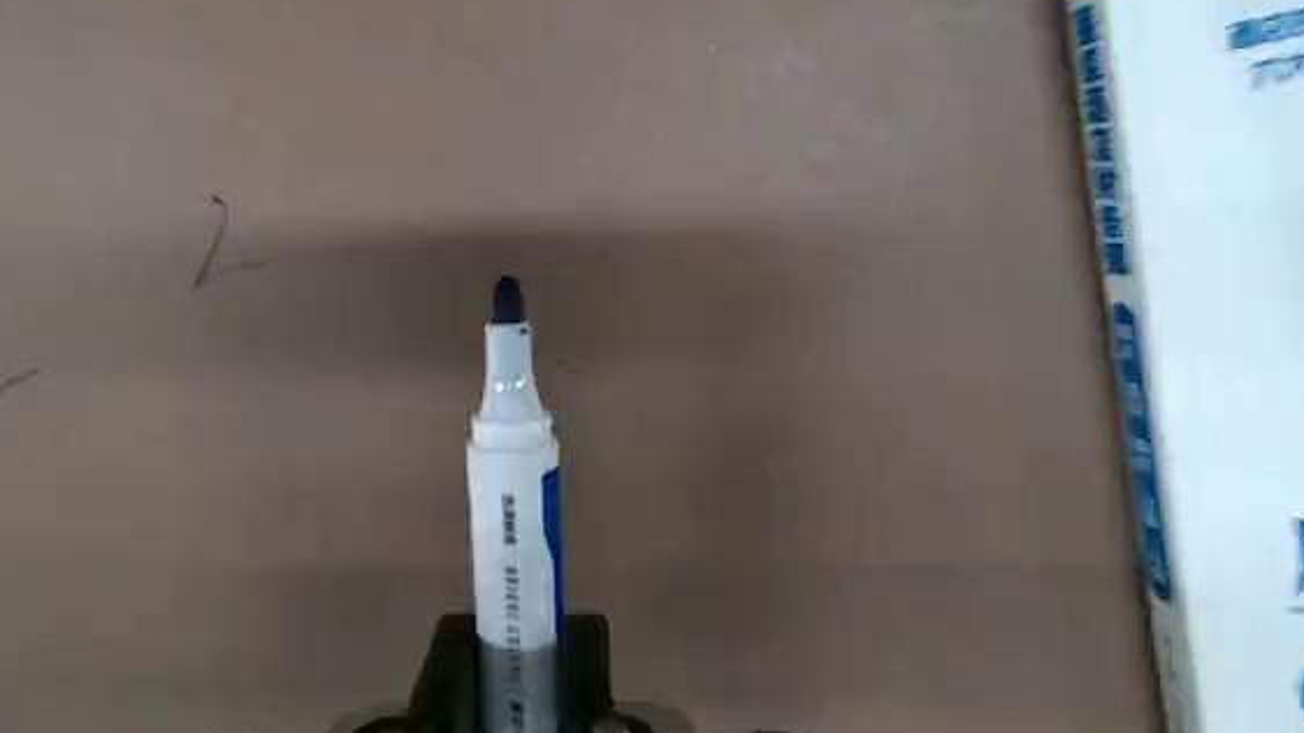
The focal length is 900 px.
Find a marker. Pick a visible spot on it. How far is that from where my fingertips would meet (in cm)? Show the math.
Where the fingertips would meet: at (529, 655), depth ≈ 15.6 cm
Marker: at (511, 446), depth ≈ 13.4 cm
Forward = object depth - fingertip depth = 13.4 - 15.6 = -2.2 cm
Right of the fingertips ≈ -0.1 cm
Down from the fingertips ≈ -3.9 cm
Distance = sqrt(forward^2 + right^2 + down^2) = sqrt((-2.2)^2 + (-0.1)^2 + (-3.9)^2) = 4.5 cm
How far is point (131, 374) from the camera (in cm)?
20.2
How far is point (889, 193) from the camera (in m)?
0.173
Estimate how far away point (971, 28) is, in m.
0.167
